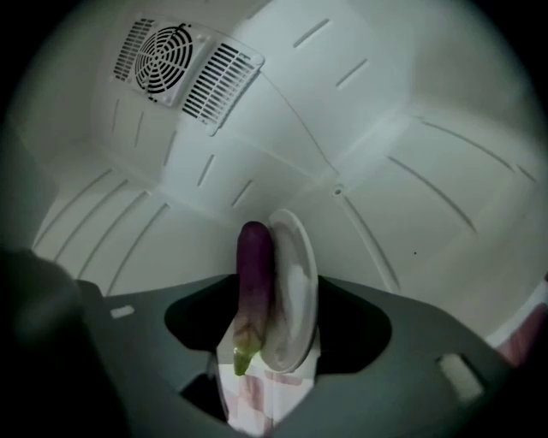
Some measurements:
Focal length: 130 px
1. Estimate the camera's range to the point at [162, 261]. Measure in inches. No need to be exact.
Approx. 5 in
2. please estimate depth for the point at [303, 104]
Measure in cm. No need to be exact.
Approx. 12 cm
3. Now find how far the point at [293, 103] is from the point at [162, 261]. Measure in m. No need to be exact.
Approx. 0.25 m
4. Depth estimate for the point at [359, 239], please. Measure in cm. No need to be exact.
Approx. 11 cm
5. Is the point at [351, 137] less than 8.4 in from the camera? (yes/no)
Yes
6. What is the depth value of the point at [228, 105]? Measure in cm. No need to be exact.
Approx. 12 cm
